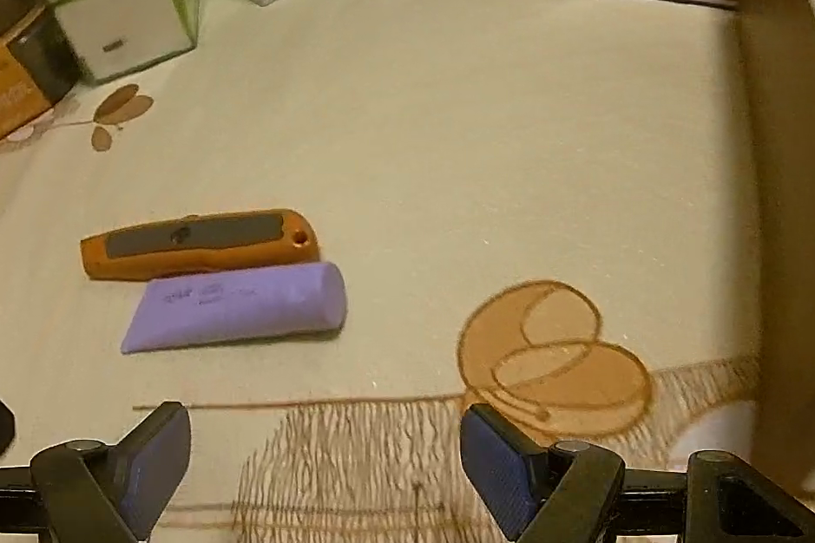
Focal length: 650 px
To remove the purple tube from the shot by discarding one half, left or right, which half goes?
left
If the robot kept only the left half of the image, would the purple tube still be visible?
yes
